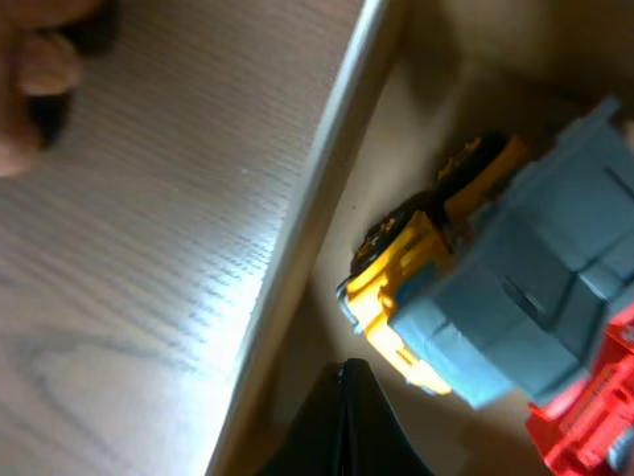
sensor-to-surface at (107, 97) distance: 190 mm
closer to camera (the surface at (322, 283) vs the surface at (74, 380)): The surface at (322, 283)
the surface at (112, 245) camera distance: 205 mm
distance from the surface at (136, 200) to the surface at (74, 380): 103 mm
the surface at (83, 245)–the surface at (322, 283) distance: 115 mm
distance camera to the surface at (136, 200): 198 mm
